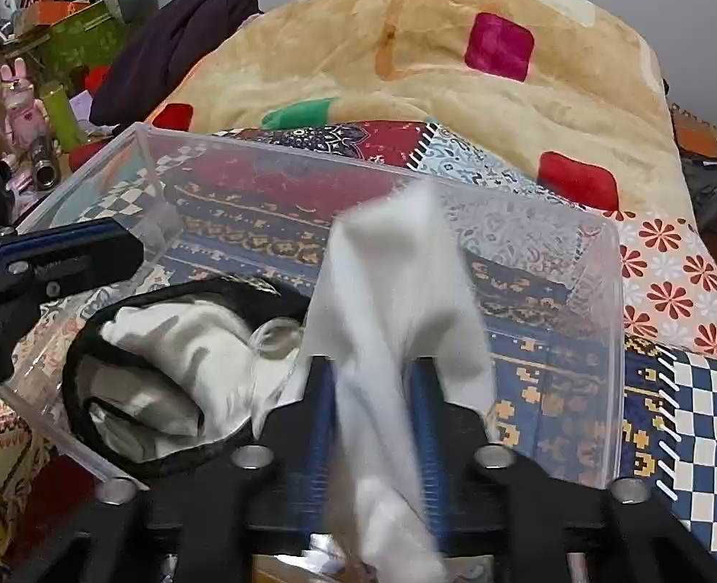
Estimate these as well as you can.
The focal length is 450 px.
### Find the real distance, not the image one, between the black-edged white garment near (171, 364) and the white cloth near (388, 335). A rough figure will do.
It comes to 109 millimetres.

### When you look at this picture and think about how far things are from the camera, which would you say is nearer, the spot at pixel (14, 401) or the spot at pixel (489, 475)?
It's the spot at pixel (489, 475).

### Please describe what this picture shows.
A robotic gripper holds a white cloth over a clear plastic container that has a white, black-edged fabric item in it, on a bed or similar surface covered with patterned fabric and a cream blanket.

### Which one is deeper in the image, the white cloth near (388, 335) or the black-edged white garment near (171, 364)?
That's the black-edged white garment.

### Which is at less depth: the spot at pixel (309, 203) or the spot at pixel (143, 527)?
The spot at pixel (143, 527), by the look of it.

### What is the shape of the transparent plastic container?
Rectangular, with rounded corners

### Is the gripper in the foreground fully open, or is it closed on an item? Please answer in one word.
Closed

